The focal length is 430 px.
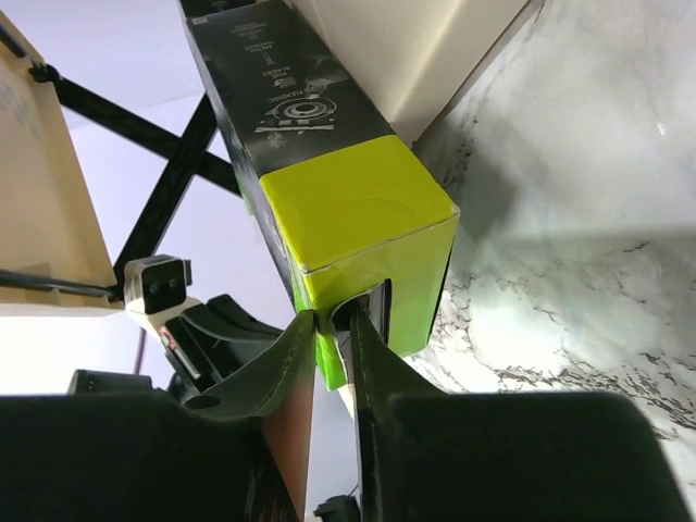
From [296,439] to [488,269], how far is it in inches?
4.82

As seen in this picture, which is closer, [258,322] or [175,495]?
[175,495]

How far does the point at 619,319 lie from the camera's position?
123 millimetres

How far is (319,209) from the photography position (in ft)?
0.430

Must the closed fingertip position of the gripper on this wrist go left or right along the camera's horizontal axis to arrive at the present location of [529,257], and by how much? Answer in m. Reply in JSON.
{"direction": "right", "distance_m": 0.071}

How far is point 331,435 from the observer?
965mm

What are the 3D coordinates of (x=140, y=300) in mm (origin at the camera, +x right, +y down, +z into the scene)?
(-168, 30, 340)

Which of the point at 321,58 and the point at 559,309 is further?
the point at 321,58

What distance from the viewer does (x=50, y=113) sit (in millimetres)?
379

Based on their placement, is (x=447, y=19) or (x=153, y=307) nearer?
(x=447, y=19)

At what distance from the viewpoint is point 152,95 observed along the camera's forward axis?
0.805 m

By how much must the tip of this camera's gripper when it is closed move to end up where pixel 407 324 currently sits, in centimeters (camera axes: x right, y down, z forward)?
(2.9, 0.5, 2.5)

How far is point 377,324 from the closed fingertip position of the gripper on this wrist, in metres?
0.017

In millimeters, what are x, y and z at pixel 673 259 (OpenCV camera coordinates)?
(77, -1, 101)

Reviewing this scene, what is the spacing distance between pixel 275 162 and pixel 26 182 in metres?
0.264

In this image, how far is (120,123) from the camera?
40.8 centimetres

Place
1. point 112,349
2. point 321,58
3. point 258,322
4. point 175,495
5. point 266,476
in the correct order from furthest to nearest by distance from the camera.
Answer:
1. point 112,349
2. point 258,322
3. point 321,58
4. point 266,476
5. point 175,495

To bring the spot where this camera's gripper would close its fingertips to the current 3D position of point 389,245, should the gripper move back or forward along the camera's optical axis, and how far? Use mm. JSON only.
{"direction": "back", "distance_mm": 25}

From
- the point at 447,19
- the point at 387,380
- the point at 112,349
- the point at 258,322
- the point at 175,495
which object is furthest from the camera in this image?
the point at 112,349

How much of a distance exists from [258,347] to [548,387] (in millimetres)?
206

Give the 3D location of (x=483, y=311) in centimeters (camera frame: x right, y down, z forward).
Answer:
(6.3, 2.3, 20.4)

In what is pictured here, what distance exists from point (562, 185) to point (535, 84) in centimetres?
3.1

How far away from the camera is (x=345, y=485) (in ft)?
3.206

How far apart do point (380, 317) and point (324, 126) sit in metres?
0.072

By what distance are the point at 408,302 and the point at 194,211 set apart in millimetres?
795

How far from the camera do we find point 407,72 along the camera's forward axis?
0.137m

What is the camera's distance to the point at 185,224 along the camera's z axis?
2.841 feet
